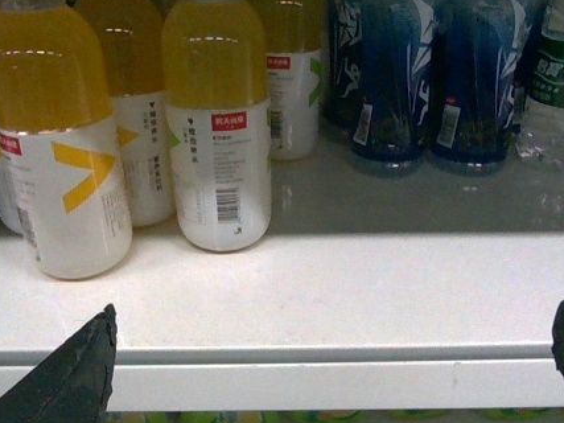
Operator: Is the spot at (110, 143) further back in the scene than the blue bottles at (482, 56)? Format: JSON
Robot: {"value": false}
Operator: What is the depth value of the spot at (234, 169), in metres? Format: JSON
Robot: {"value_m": 0.340}
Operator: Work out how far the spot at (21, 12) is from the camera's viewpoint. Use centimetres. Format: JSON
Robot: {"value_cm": 26.9}
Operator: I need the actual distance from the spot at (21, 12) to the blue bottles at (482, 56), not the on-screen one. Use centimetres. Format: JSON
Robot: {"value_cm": 33.1}
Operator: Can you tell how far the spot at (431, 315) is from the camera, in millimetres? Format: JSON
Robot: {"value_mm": 320}
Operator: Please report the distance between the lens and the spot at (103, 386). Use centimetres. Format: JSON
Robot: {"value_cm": 9.3}
